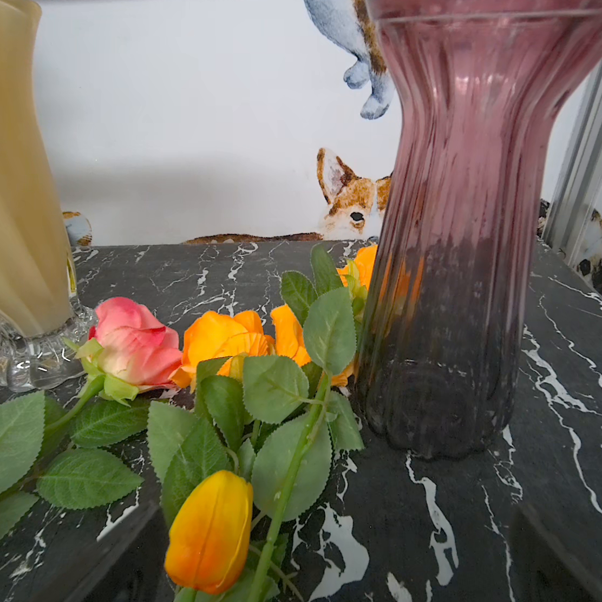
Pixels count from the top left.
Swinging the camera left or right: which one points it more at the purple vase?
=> right
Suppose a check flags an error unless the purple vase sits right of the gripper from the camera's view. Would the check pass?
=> yes
